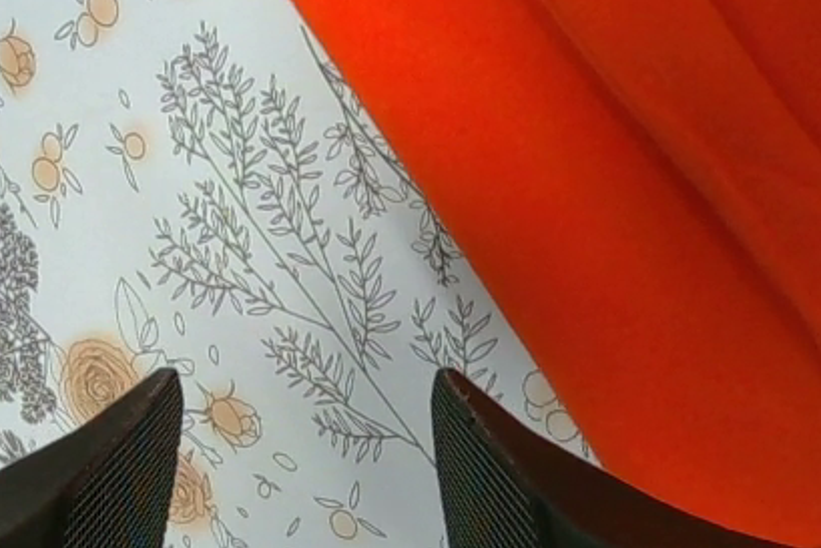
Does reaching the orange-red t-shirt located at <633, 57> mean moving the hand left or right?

The answer is right.

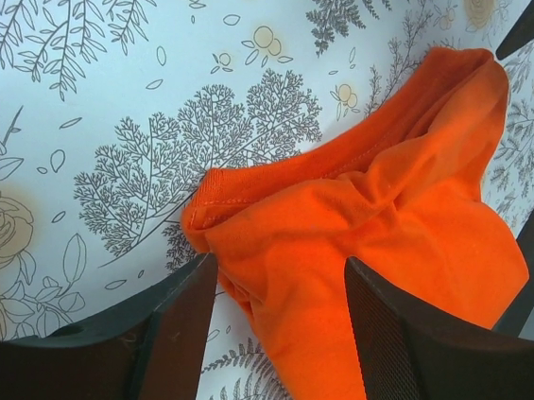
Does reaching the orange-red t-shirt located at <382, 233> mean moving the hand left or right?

The answer is right.

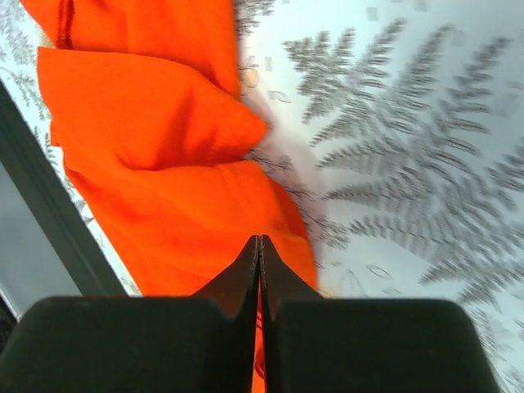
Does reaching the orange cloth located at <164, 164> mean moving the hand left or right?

The answer is left.

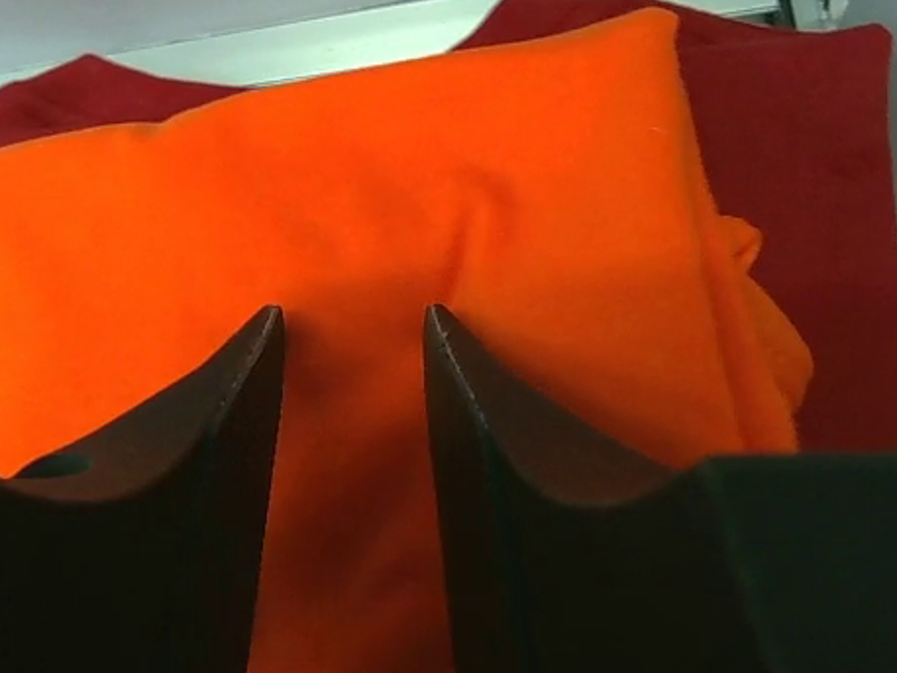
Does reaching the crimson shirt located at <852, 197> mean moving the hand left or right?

The answer is right.

